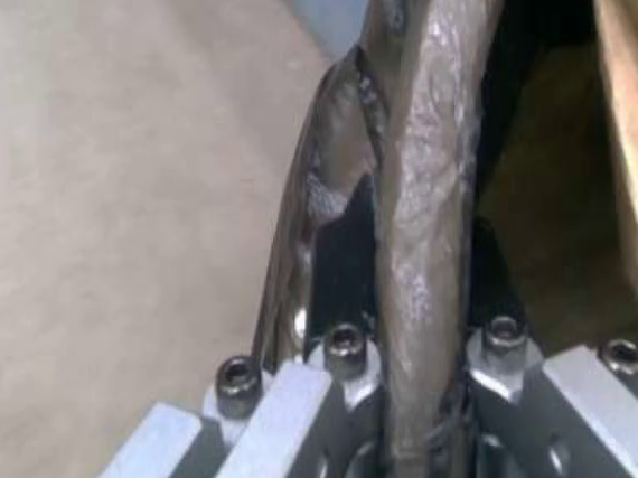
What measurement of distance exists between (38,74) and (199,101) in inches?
5.20

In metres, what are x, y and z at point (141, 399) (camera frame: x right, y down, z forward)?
(-0.109, 0.074, 0.352)

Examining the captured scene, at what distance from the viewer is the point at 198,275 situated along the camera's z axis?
398 millimetres

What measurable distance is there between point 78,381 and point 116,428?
3.5 cm

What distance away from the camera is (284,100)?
19.25 inches

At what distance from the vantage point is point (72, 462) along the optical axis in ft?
1.082

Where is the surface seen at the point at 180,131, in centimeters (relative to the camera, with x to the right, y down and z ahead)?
(-11.3, -6.7, 45.5)

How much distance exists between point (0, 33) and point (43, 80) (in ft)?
0.194

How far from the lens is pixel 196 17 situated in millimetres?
523

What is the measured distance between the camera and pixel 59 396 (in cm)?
34.6

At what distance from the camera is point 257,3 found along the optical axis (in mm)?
545

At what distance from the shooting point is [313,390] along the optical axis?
9.0 centimetres

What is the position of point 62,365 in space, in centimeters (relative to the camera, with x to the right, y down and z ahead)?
(-16.0, 5.9, 35.5)

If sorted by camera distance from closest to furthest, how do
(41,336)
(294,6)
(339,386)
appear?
1. (339,386)
2. (41,336)
3. (294,6)

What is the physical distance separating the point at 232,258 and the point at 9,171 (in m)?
0.172

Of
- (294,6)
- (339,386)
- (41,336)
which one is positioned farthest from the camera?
(294,6)

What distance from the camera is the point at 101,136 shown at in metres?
0.441

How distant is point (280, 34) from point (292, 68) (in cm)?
3.8

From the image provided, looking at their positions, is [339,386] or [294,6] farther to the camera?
[294,6]

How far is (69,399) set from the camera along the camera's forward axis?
0.346m

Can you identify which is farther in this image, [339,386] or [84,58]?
[84,58]

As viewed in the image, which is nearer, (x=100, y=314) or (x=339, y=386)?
(x=339, y=386)

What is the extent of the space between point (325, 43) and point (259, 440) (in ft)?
1.548
